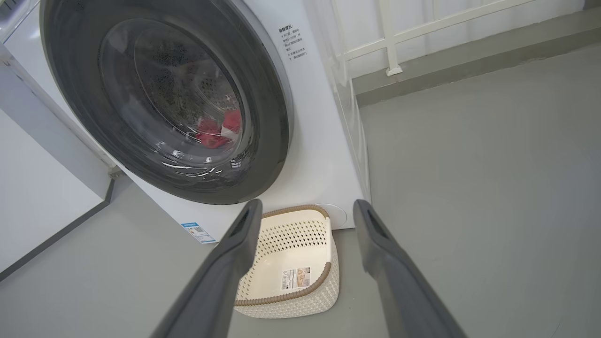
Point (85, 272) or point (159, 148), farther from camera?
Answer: Point (85, 272).
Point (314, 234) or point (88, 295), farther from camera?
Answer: Point (88, 295).
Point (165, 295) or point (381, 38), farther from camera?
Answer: Point (381, 38).
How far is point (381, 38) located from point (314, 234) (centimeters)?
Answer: 96.5 cm.
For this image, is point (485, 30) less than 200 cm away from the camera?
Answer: Yes.
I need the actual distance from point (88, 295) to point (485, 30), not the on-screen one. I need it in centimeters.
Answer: 201.2 cm.
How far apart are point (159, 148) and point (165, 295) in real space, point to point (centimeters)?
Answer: 47.6 cm.
